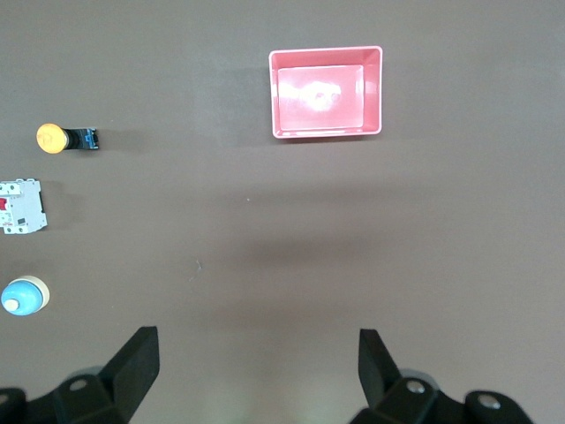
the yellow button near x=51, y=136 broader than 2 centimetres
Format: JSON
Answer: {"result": true}
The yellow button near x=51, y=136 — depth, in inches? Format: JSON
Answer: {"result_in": 17.5}
